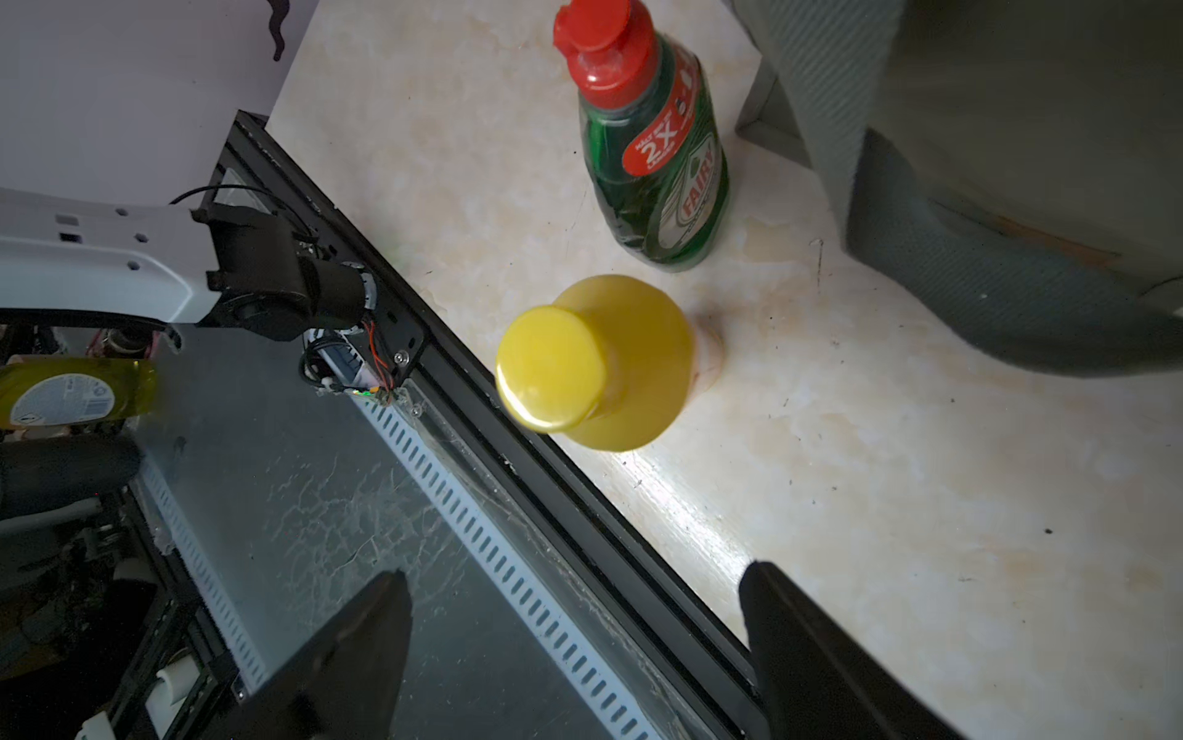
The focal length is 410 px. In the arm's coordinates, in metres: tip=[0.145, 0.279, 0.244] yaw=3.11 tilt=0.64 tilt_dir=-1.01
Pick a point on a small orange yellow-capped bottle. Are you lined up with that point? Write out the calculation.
Small orange yellow-capped bottle: pixel (596, 365)
Where the gripper would land if lowered straight down: (699, 447)
Error right in the image ≈ 0.005 m (measured parallel to the ground, though from here the point appears left of the landing spot)
Error up in the image ≈ 0.048 m
Image right, in the arm's axes = (cos(yaw), sin(yaw)) = (cos(3.11), sin(3.11)) = (-1.000, 0.032)
Image up, in the arm's axes = (-sin(yaw), cos(yaw)) = (-0.032, -1.000)
Move = error right × image right + error up × image up = 0.005 × (-1.000, 0.032) + 0.048 × (-0.032, -1.000) = (-0.007, -0.048) m
Goal = tip + move = (0.145, 0.279) + (-0.007, -0.048) = (0.138, 0.231) m
Length of the move = √((-0.007)² + (-0.048)²) = 0.049 m
Lined up (within 0.02 m)? 0.049 ≥ 0.02, so no
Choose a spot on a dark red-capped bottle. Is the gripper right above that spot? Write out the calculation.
Dark red-capped bottle: pixel (654, 153)
Where the gripper would land if lowered straight down: (699, 447)
Error right in the image ≈ 0.002 m
Error up in the image ≈ 0.132 m
Image right, in the arm's axes = (cos(yaw), sin(yaw)) = (cos(3.11), sin(3.11)) = (-1.000, 0.032)
Image up, in the arm's axes = (-sin(yaw), cos(yaw)) = (-0.032, -1.000)
Move = error right × image right + error up × image up = 0.002 × (-1.000, 0.032) + 0.132 × (-0.032, -1.000) = (-0.006, -0.132) m
Goal = tip + move = (0.145, 0.279) + (-0.006, -0.132) = (0.139, 0.147) m
Length of the move = √((-0.006)² + (-0.132)²) = 0.132 m
Lined up (within 0.02 m)? 0.132 ≥ 0.02, so no
